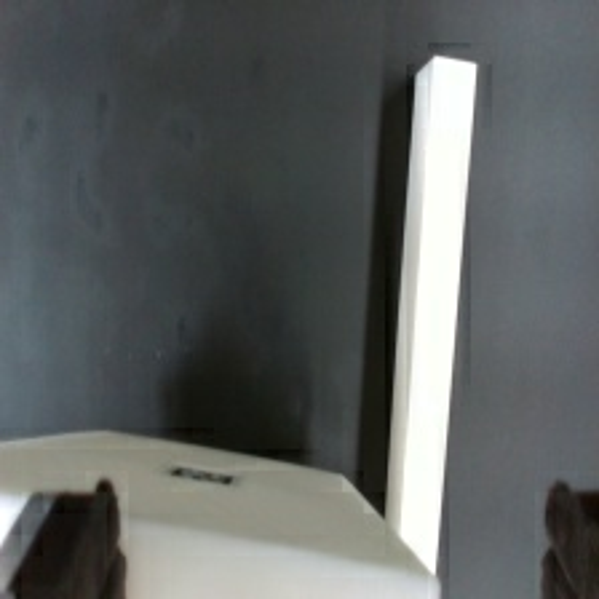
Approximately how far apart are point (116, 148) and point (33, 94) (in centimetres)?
4.5

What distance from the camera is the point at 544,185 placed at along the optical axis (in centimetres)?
23.9

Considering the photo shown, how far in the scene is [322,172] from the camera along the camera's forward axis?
0.766ft

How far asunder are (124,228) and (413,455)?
6.61 inches

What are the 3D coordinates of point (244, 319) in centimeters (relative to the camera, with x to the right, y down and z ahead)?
(-3.3, 0.8, 23.7)

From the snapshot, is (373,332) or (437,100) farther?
(373,332)

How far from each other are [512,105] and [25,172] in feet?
0.872

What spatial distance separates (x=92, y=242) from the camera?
0.757 feet

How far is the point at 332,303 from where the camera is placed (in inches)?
9.38

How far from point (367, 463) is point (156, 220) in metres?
0.142

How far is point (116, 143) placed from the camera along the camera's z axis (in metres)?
0.228

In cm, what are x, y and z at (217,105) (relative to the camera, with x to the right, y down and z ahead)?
(-4.6, -5.8, 22.9)

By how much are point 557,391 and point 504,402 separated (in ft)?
0.105

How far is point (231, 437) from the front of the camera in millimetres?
241

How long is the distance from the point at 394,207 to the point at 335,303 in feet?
0.147

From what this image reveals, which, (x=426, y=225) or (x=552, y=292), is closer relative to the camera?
(x=426, y=225)

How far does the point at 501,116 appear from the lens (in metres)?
0.236

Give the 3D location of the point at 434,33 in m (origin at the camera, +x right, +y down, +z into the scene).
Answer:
(0.071, -0.080, 0.231)

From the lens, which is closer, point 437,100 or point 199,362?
point 437,100

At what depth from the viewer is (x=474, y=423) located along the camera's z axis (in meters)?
0.246

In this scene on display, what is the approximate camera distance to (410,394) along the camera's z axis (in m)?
0.213
